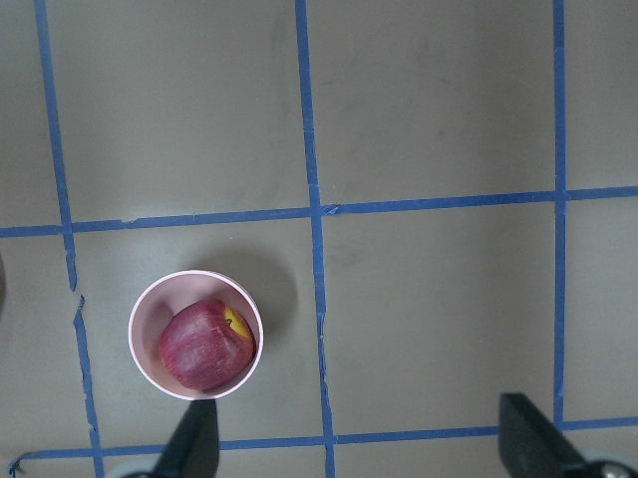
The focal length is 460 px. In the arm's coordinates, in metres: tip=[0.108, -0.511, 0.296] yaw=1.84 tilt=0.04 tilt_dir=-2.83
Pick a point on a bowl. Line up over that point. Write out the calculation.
Bowl: pixel (175, 291)
Spot straight below the gripper: (336, 278)
Offset right in the picture ≈ -0.156 m
Offset up in the picture ≈ -0.007 m
Picture right, in the arm's axes = (cos(yaw), sin(yaw)) = (cos(1.84), sin(1.84)) = (-0.266, 0.964)
Picture up, in the arm's axes = (-sin(yaw), cos(yaw)) = (-0.964, -0.266)
Move = offset right * picture right + offset up * picture up = -0.156 * (-0.266, 0.964) + (-0.007) * (-0.964, -0.266) = (0.048, -0.149) m
Goal = tip + move = (0.108, -0.511) + (0.048, -0.149) = (0.156, -0.660) m
Distance to move = sqrt(0.048^2 + (-0.149)^2) = 0.157 m
Lined up before moving (within 0.02 m)? 0.157 >= 0.02, so no
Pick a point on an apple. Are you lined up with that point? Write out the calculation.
Apple: pixel (206, 343)
Spot straight below the gripper: (336, 278)
Offset right in the picture ≈ -0.113 m
Offset up in the picture ≈ -0.042 m
Picture right, in the arm's axes = (cos(yaw), sin(yaw)) = (cos(1.84), sin(1.84)) = (-0.266, 0.964)
Picture up, in the arm's axes = (-sin(yaw), cos(yaw)) = (-0.964, -0.266)
Move = offset right * picture right + offset up * picture up = -0.113 * (-0.266, 0.964) + (-0.042) * (-0.964, -0.266) = (0.071, -0.098) m
Goal = tip + move = (0.108, -0.511) + (0.071, -0.098) = (0.179, -0.609) m
Distance to move = sqrt(0.071^2 + (-0.098)^2) = 0.121 m
Lined up (within 0.02 m)? 0.121 >= 0.02, so no
